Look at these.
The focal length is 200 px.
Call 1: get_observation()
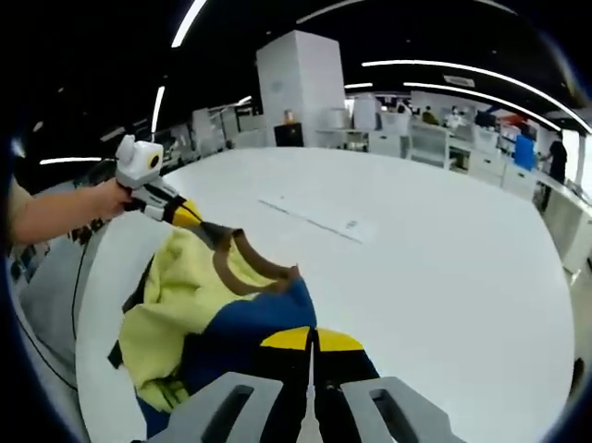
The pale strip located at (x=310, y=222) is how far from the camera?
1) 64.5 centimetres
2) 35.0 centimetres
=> 2
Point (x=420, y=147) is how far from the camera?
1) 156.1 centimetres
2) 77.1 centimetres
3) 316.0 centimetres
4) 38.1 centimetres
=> 1
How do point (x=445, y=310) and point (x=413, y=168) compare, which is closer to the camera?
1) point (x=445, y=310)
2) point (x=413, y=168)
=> 1
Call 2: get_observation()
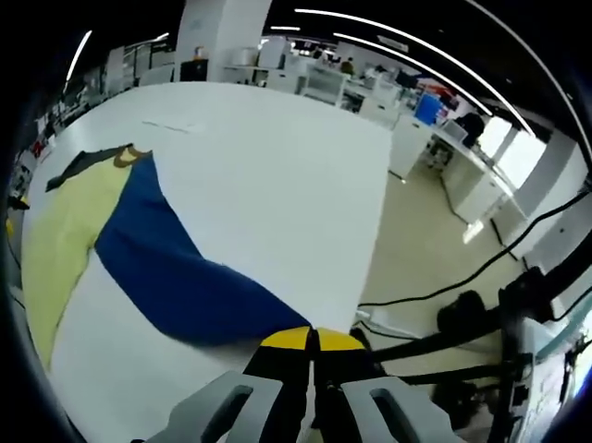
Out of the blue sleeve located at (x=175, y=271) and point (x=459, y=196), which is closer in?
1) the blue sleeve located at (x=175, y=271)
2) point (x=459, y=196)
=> 1
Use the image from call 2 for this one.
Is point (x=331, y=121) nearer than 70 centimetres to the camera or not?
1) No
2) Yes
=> 2
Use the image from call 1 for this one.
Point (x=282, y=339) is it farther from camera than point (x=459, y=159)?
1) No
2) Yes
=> 1
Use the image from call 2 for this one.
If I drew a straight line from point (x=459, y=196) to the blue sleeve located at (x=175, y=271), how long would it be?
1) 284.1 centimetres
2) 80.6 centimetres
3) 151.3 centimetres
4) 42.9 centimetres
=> 1
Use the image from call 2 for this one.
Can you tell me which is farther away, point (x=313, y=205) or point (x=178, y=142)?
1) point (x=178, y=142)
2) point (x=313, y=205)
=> 1
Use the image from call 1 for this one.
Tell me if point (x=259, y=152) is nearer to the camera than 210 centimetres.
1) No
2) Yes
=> 2
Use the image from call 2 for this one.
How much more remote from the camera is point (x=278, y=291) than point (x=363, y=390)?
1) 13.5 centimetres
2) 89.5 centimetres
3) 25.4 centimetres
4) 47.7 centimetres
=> 1
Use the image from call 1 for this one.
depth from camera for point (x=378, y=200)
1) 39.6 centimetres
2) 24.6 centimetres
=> 1
